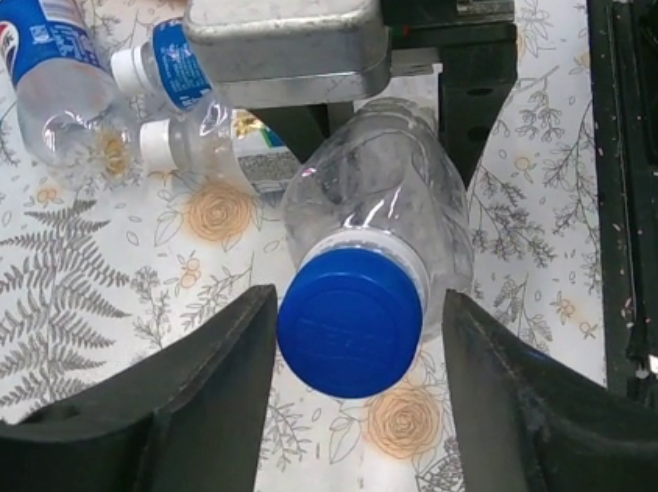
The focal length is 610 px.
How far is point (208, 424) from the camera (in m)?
0.09
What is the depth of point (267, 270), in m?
0.37
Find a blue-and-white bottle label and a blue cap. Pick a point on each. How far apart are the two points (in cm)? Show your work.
Blue-and-white bottle label: at (39, 28), depth ≈ 38.7 cm
Blue cap: at (351, 310), depth ≈ 12.3 cm
Offset in the image plane ≈ 25.1 cm
Depth offset = 38.7 - 12.3 = 26.4 cm
Total distance = √(offset in the image plane² + depth offset²) = √(25.1² + 26.4²) = 36.4 cm
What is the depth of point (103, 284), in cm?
37.7
